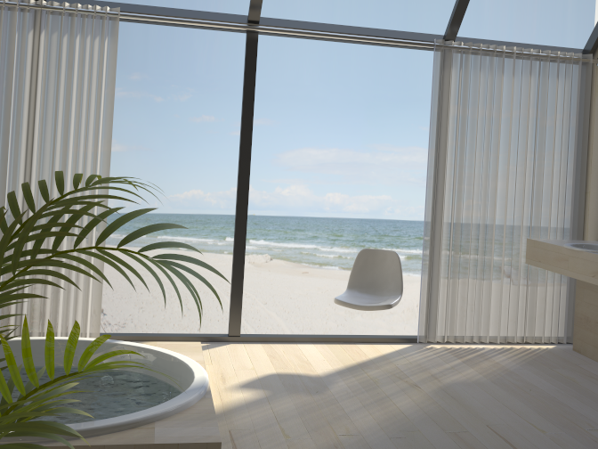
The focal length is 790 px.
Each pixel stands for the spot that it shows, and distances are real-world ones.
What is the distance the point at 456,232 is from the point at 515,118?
901 millimetres

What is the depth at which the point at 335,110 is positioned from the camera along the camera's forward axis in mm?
15513

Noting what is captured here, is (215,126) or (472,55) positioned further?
(215,126)

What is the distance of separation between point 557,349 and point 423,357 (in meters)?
1.10

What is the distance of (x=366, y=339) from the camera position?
546cm

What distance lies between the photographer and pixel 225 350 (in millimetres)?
5079

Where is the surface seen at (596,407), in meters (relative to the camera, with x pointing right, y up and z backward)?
(1.58, -0.97, -4.20)

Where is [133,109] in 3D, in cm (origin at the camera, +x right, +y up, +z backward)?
(-312, 218, -1497)

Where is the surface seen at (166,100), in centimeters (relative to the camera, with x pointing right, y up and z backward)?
(-253, 238, -1511)

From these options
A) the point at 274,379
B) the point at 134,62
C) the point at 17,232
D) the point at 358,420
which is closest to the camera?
the point at 17,232

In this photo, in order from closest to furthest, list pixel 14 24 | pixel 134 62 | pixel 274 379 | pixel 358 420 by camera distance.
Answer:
pixel 358 420
pixel 274 379
pixel 14 24
pixel 134 62

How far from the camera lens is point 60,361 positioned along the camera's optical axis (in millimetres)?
4484

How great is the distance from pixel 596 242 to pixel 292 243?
34.7 feet

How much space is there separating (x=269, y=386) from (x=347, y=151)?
37.8 feet

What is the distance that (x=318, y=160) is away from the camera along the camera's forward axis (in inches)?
614

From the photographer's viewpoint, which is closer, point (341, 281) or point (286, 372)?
point (286, 372)

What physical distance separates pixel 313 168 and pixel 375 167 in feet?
4.07

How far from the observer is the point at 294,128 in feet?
50.9

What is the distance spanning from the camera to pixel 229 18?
512cm

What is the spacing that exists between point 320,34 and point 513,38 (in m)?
11.1

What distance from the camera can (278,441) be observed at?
3511mm

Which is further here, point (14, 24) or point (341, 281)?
point (341, 281)

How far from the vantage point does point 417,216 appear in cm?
1561
